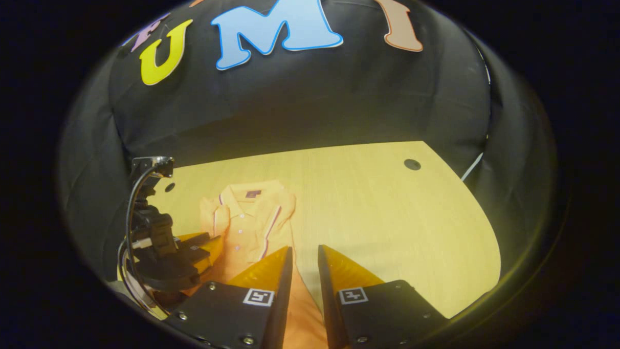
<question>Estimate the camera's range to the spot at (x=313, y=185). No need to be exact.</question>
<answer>~0.40 m</answer>
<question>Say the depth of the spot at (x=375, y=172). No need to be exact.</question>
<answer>~0.41 m</answer>
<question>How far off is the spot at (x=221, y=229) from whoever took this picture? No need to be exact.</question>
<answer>~0.30 m</answer>
